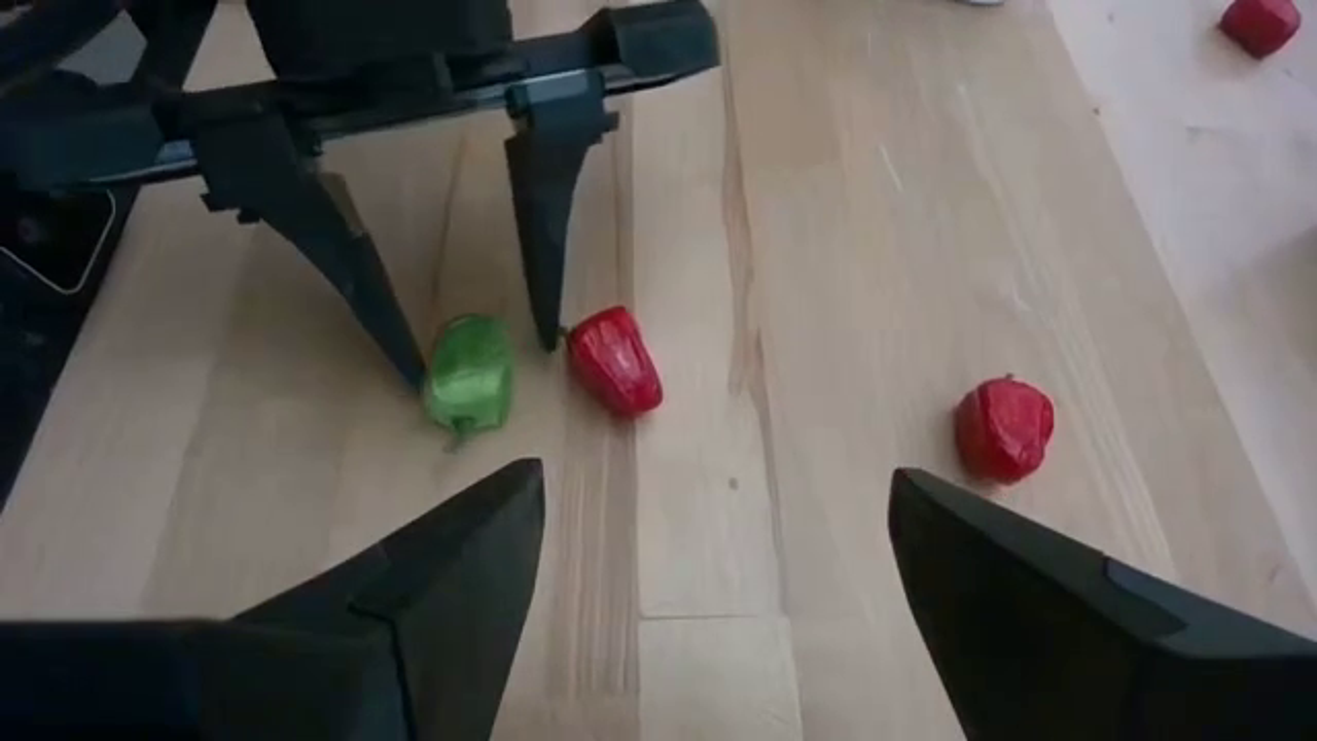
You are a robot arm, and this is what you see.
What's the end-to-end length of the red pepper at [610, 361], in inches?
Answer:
About 1.4 inches
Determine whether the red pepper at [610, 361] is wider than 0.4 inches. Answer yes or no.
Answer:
Yes
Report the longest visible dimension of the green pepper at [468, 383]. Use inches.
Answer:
About 1.5 inches
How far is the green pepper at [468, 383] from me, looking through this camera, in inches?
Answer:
About 8.3 inches
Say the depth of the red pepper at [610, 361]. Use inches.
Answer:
About 8.5 inches
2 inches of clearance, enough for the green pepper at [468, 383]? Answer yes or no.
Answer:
Yes
